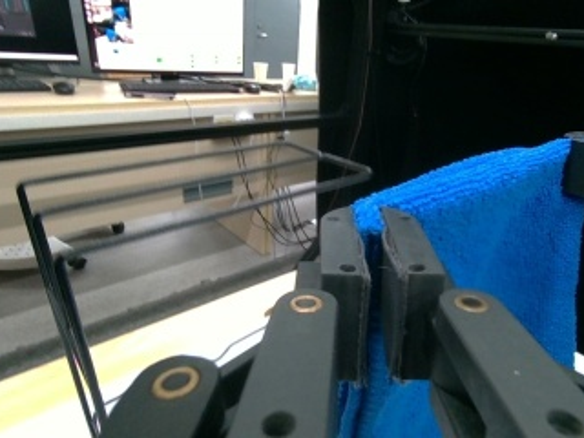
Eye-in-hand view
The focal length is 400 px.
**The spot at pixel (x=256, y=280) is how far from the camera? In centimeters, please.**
Roughly 173.8 centimeters.

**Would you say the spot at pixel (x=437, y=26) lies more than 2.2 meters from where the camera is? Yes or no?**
no

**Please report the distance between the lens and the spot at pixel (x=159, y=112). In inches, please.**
The depth is 53.6 inches.

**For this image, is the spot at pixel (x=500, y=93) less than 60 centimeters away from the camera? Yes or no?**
no

